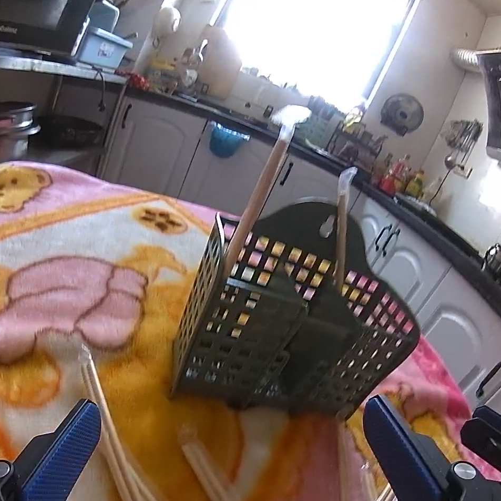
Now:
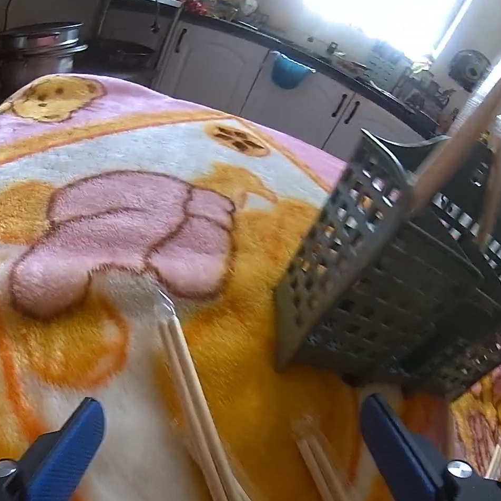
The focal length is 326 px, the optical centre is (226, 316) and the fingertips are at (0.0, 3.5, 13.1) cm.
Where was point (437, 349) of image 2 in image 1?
[305, 373]
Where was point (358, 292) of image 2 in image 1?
[210, 334]
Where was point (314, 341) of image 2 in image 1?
[192, 374]
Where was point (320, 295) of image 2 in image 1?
[188, 339]
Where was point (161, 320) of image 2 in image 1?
[83, 365]
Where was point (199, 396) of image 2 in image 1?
[107, 416]
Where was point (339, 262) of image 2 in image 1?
[196, 314]
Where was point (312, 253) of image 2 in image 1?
[189, 310]
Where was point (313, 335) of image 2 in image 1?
[190, 370]
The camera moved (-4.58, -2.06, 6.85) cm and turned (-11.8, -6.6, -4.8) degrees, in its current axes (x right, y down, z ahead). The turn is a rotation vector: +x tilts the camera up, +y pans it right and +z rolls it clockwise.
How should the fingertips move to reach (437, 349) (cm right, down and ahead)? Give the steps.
Match in image 1: (305, 373)
Lens distortion: too large to triangulate
Estimated depth ≈ 17.1 cm
Right of the camera ≈ 13.1 cm
Down from the camera ≈ 2.1 cm
Offset = (right, down, depth) - fingertips = (13.1, 2.1, 17.1) - (0.0, 3.5, 13.1) = (13.1, -1.4, 4.0) cm
Between the fingers? no
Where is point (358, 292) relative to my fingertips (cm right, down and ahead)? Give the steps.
Match in image 1: (210, 334)
Lens distortion: too large to triangulate
Estimated depth ≈ 13.6 cm
Right of the camera ≈ 5.9 cm
Down from the camera ≈ -1.1 cm
Offset = (right, down, depth) - fingertips = (5.9, -1.1, 13.6) - (0.0, 3.5, 13.1) = (5.9, -4.6, 0.5) cm
Between the fingers? no
